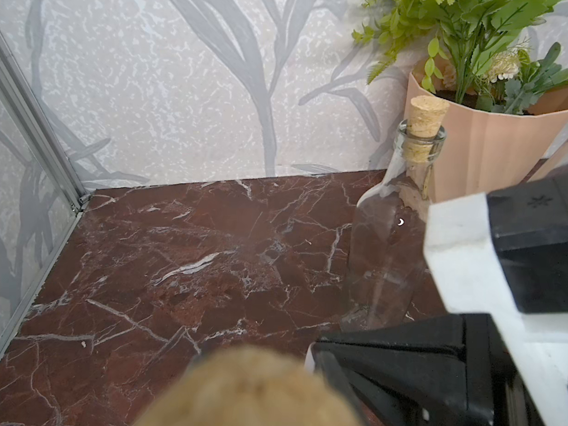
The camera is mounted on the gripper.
**distance camera point x=96, y=129
(in centimeters)**
About 52.4 centimeters

**distance camera point x=447, y=17
(in centimeters)**
About 37.8 centimeters

**distance camera point x=268, y=65
(in centimeters)**
About 48.9 centimeters

**distance camera point x=172, y=148
(in centimeters)**
About 56.4 centimeters

**distance camera point x=473, y=271
(in centimeters)**
About 10.4 centimeters

**distance camera point x=133, y=187
(in centimeters)**
About 57.9 centimeters

**What depth does the camera see point x=365, y=163 at? (in centimeters)**
About 62.5 centimeters

**Next, the distance between point x=473, y=271 and point x=447, y=17. (in centimeters)**
About 38.8 centimeters

